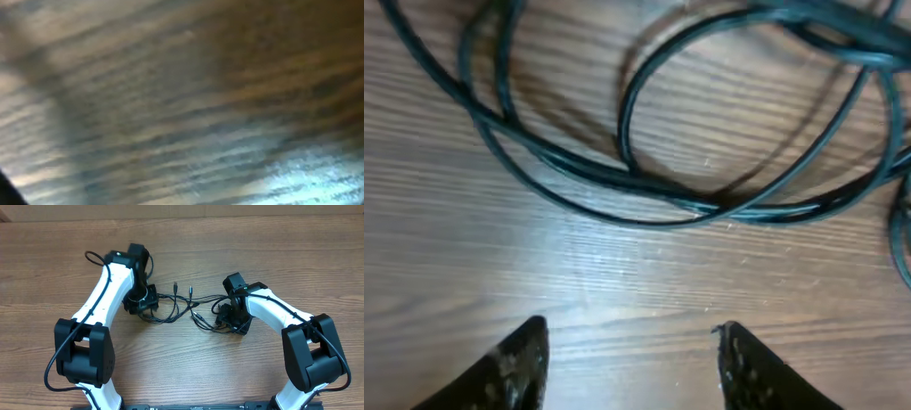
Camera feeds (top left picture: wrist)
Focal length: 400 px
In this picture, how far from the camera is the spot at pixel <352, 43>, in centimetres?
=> 6.6 centimetres
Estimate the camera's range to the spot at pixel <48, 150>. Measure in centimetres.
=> 9.5 centimetres
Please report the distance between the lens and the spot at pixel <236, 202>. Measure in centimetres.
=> 8.9 centimetres
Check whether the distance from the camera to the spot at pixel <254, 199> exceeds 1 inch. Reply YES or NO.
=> YES
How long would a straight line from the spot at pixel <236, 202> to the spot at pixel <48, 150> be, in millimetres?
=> 44 millimetres
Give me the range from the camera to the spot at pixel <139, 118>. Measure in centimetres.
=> 8.5 centimetres
